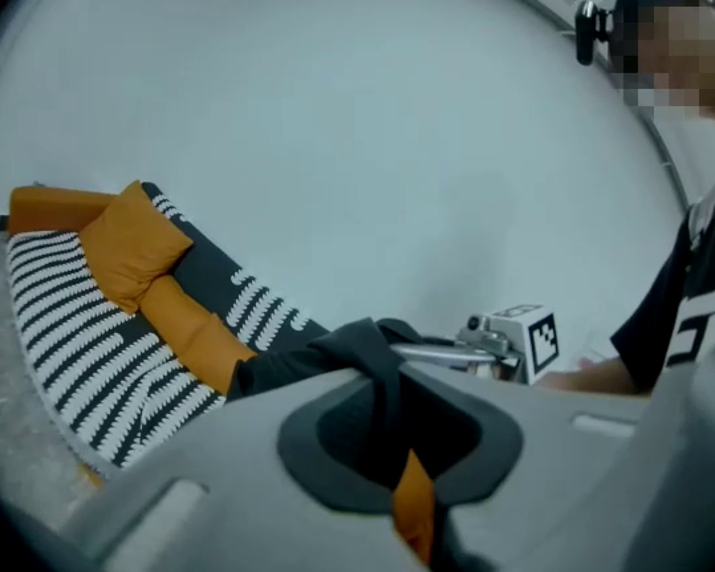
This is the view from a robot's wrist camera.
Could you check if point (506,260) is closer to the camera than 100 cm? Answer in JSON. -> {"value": true}
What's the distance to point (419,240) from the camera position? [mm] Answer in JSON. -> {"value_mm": 610}
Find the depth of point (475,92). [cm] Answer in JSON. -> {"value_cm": 47.3}
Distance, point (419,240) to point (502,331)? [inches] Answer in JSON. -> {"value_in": 18.8}
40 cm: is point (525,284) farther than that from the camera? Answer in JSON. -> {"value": true}
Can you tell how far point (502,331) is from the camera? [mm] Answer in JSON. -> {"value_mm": 178}
